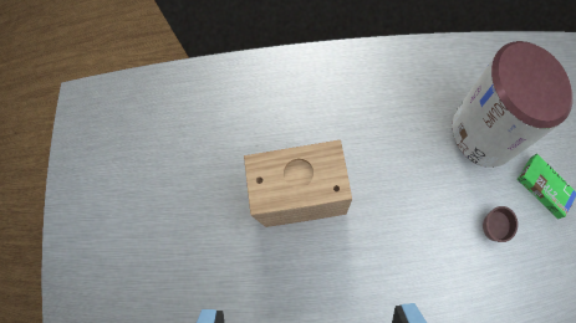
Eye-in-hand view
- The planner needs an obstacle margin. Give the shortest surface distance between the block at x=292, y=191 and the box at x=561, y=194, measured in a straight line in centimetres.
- roughly 17 cm
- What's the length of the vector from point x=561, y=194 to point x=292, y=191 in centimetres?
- roughly 26 cm
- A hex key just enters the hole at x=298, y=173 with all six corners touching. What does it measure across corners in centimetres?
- roughly 2 cm
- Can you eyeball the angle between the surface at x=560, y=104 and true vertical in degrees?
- roughly 89 deg
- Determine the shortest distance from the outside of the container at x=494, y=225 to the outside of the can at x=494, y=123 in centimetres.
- roughly 4 cm
